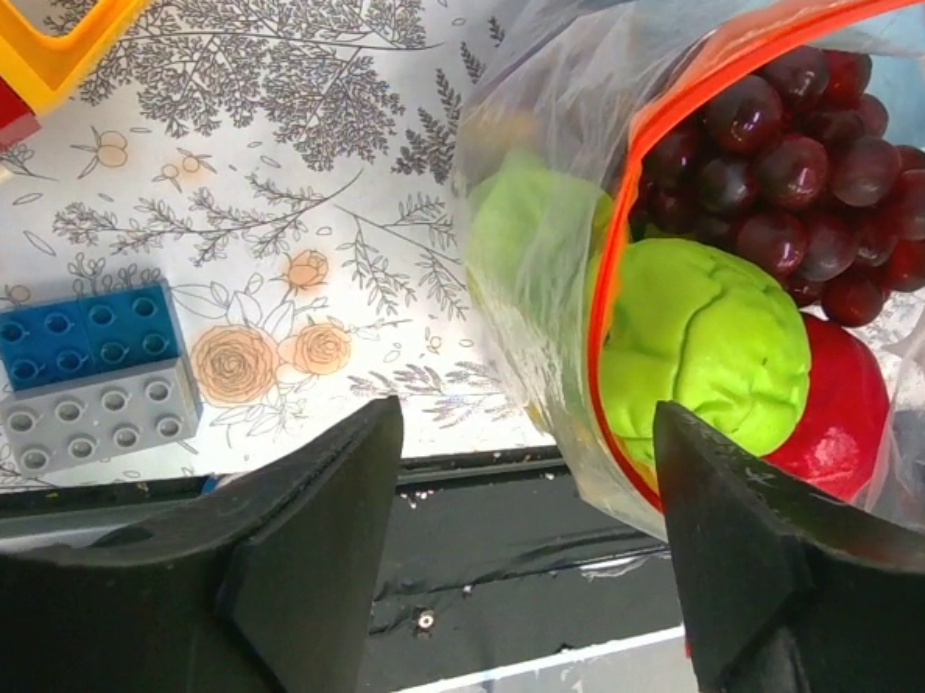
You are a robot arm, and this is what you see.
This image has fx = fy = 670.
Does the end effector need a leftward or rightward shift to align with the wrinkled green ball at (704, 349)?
Right, as far as I can tell.
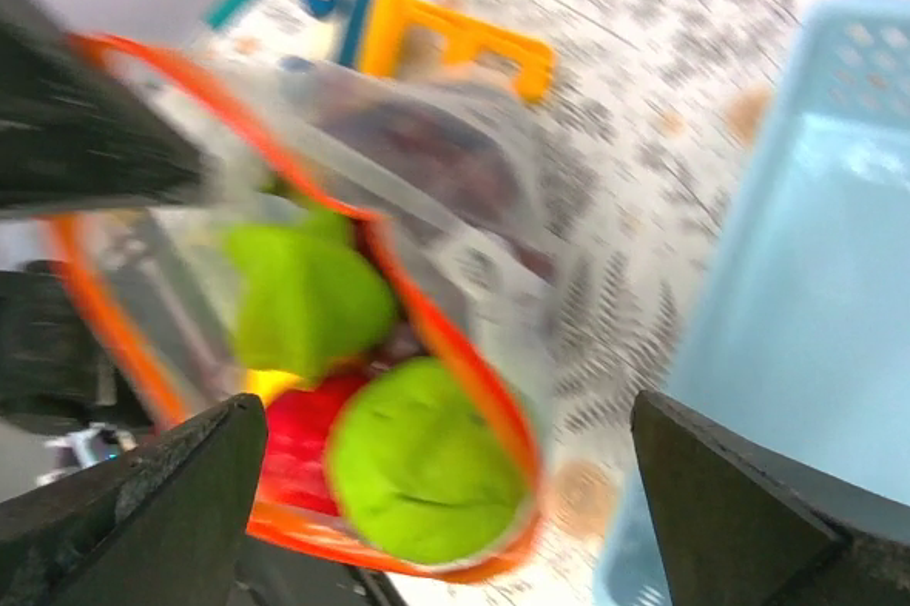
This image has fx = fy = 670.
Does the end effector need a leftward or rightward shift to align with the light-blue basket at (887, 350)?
Right, as far as I can tell.
